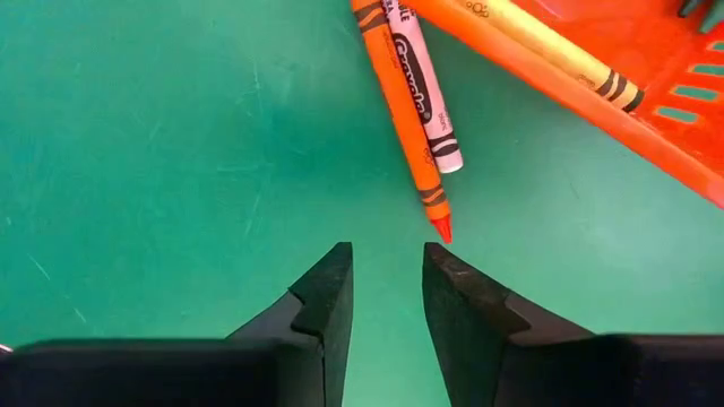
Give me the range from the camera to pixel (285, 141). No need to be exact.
About 13 cm.

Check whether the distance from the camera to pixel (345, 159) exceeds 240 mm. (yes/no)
No.

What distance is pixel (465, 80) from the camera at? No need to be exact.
About 12 cm.

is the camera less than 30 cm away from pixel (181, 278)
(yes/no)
Yes.

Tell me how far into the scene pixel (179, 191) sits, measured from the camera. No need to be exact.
About 14 cm.

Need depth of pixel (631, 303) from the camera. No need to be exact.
About 15 cm.

